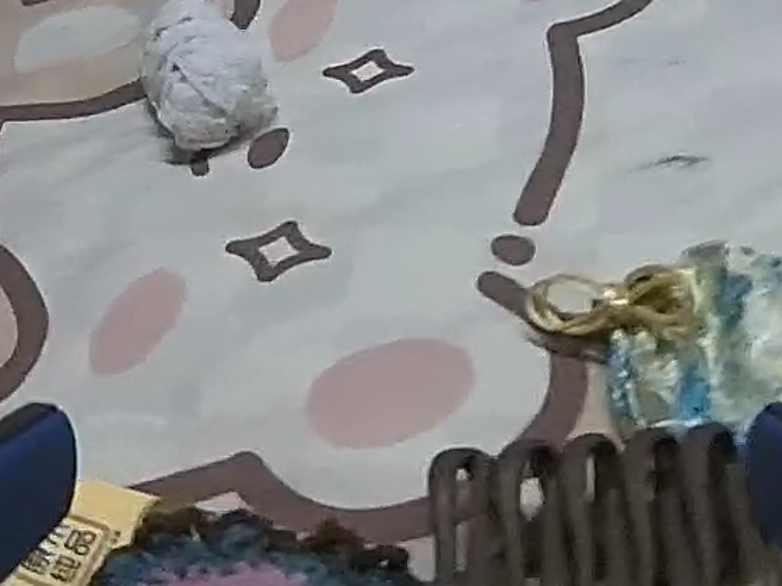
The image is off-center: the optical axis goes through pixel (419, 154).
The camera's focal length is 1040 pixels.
Question: The camera defines the axes x forward, y right, z up. What's the position of the small white fluffy pompom relative to it in millimeters?
Answer: (386, -81, 25)

